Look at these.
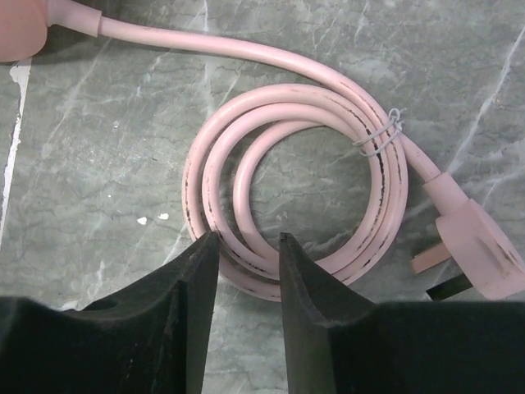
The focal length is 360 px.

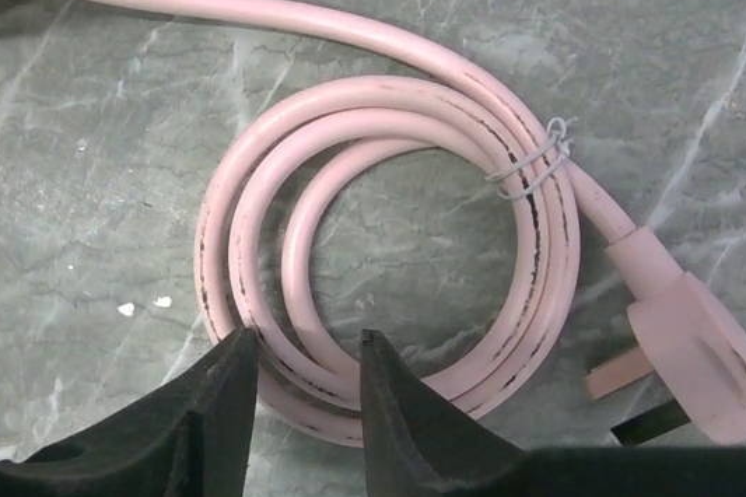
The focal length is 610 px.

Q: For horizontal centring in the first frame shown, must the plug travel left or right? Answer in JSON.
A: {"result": "left"}
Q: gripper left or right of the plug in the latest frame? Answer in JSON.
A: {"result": "left"}
